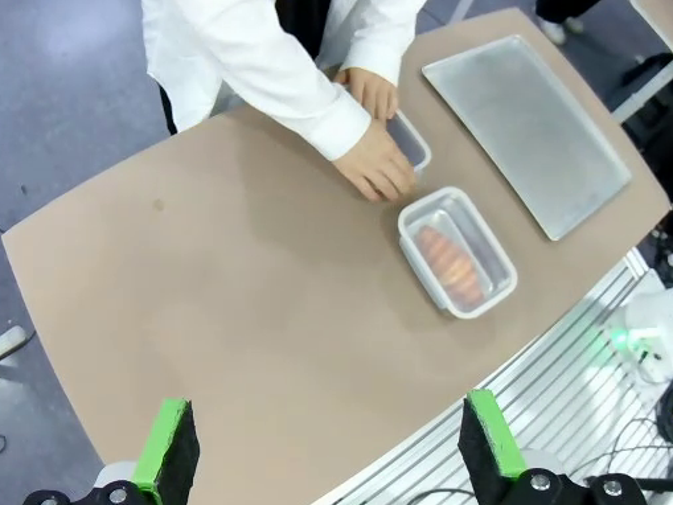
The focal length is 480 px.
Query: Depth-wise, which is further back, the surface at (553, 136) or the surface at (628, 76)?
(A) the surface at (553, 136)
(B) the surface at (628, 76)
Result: B
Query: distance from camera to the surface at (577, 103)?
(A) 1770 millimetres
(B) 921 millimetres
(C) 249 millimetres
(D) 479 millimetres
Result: B
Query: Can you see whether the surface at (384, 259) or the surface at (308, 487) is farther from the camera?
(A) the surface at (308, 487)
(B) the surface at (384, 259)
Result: B
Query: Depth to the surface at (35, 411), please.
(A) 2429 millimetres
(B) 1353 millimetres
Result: B
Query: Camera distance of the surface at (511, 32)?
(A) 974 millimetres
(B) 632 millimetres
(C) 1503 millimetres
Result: A
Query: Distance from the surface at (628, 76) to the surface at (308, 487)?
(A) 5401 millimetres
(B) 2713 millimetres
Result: B
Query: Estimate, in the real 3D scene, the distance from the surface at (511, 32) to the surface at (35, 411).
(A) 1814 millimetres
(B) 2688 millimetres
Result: A
